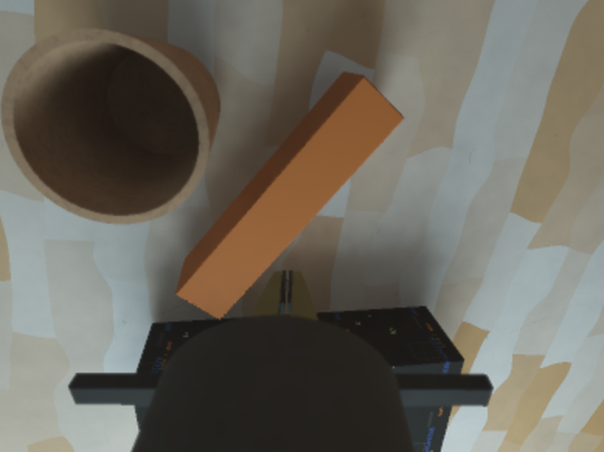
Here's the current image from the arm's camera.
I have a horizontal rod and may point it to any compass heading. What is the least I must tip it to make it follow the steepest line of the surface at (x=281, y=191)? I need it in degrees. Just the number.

0

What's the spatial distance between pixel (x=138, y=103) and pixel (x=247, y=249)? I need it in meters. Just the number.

0.10

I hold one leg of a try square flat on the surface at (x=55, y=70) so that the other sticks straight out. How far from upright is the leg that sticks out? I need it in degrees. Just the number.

90

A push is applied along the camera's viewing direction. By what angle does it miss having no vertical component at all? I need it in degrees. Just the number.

64

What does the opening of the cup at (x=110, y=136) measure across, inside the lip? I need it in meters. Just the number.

0.06

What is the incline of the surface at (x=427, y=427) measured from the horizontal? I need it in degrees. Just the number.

0

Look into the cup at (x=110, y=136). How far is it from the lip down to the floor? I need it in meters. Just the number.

0.10

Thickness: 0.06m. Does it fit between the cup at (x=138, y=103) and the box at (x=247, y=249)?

Nope

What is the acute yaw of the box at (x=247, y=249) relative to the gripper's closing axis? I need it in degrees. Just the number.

48

